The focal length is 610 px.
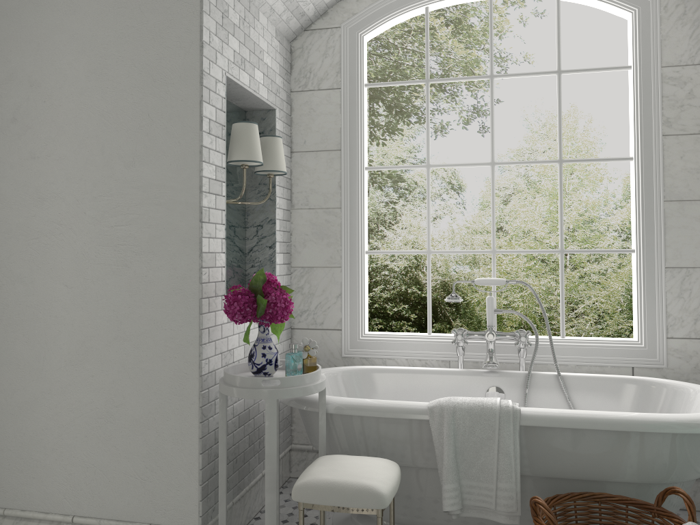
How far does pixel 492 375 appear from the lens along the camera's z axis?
325cm

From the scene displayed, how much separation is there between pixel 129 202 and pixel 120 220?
91 millimetres

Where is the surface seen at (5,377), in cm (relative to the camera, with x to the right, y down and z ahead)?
(-162, 66, 285)

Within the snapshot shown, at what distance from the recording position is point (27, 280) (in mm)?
2841

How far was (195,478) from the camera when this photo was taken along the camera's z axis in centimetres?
262

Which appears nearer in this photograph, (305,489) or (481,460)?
(305,489)

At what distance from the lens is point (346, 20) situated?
3.78m

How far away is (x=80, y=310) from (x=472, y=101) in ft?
22.8

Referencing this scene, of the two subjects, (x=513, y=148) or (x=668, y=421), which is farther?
(x=513, y=148)

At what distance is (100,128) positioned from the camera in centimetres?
277

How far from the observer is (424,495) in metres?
2.65

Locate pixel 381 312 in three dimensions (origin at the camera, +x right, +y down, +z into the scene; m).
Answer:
(0.45, 1.09, 8.83)

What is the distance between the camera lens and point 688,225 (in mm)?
3310

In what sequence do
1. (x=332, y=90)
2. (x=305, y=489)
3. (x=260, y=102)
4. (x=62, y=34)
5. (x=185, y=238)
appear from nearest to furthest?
1. (x=305, y=489)
2. (x=185, y=238)
3. (x=62, y=34)
4. (x=260, y=102)
5. (x=332, y=90)

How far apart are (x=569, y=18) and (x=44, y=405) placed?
807 centimetres

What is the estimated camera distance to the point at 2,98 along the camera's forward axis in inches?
114

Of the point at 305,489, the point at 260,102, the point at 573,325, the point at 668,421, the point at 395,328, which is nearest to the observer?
the point at 305,489

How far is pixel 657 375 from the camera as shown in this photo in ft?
10.9

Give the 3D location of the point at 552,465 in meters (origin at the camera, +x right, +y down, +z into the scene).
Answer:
(0.82, 0.93, 2.47)

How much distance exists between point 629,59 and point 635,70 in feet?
0.38

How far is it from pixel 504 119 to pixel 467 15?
1.62 meters

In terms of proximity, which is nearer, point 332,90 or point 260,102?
point 260,102

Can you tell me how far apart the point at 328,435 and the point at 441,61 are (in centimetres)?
706
